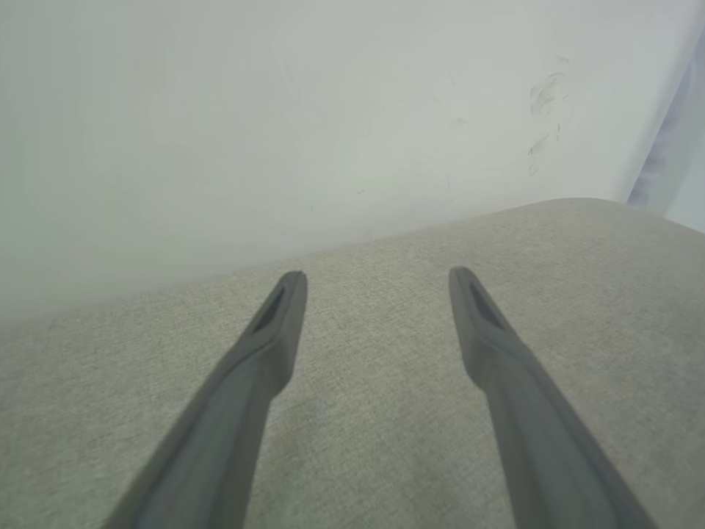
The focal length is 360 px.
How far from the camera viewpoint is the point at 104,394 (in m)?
0.179

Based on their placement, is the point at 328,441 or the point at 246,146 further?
the point at 246,146

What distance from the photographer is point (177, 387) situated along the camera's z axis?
181mm

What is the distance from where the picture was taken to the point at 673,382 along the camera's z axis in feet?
0.574

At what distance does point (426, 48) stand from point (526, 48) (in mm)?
192

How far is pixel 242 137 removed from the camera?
0.393 m

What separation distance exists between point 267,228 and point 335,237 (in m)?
0.097

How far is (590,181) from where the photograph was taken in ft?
2.476

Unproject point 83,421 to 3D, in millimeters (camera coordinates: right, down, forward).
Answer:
(-115, 67, 166)

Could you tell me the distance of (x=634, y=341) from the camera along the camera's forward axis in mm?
202

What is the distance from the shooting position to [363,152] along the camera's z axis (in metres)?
0.470

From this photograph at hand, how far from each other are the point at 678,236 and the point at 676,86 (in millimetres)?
662

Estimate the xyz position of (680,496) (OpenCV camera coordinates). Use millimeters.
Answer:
(130, 94, 127)

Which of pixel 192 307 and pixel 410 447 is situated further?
pixel 192 307

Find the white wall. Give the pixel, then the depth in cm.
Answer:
[221, 110], 37.2 cm

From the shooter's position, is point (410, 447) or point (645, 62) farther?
point (645, 62)

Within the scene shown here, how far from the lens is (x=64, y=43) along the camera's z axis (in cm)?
29.7

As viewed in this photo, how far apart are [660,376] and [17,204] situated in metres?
0.497
